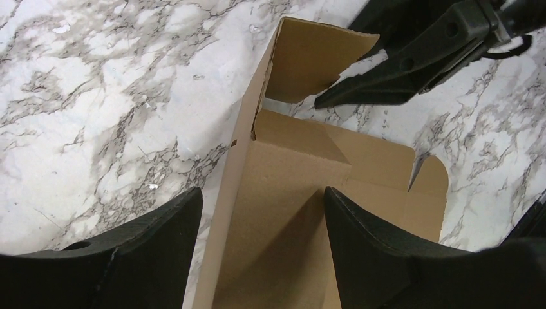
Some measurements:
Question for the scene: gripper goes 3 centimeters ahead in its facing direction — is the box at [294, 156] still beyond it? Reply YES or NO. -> NO.
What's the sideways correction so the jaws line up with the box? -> 1.7 centimeters to the right.
